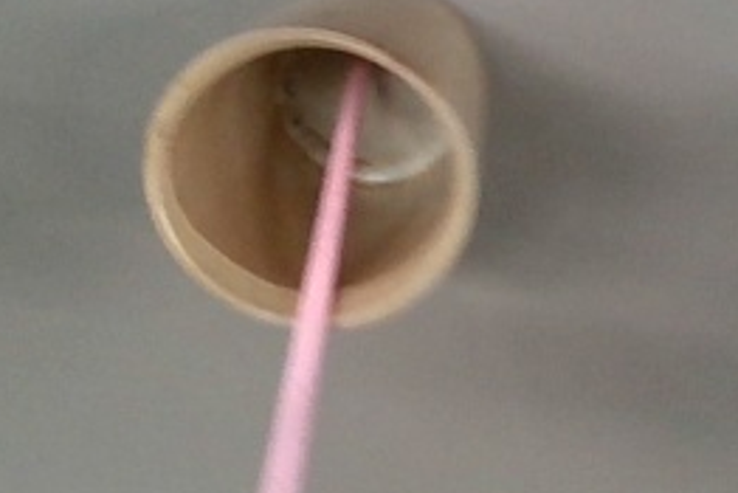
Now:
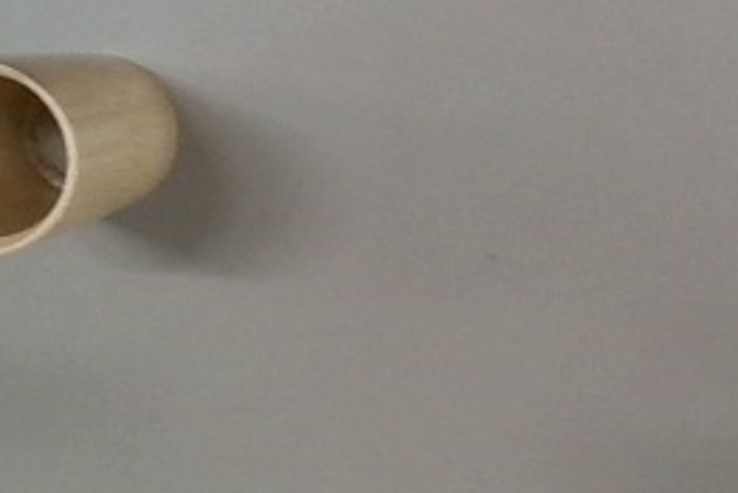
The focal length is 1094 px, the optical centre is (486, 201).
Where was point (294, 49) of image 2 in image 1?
out of view
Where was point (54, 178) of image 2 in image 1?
[318, 153]
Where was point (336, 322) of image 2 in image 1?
[663, 356]
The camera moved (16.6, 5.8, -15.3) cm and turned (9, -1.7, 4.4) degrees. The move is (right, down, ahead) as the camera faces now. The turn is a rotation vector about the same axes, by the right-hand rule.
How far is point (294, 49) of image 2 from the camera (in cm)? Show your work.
In image 1: out of view, so can't triangulate
Depth by eye: about 54.0 cm
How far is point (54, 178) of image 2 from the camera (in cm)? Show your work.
In image 1: (318, 153)
Lens distortion: small
Without the rotation = (318, 153) rotated by (-9, 1.7, -4.4) degrees = (354, 337)
Parallax in x = 354 - 54 = 300 px
Pixels from centre = 354 - 486 = -132 px
Depth = (focal length * move right - pixels from centre * move ahead) / parallax = (1094 * 16.6 - (-132) * (-15.3)) / 300 = (18160.4 - 2019.6) / 300 = 16140.8 / 300 = 53.8 cm
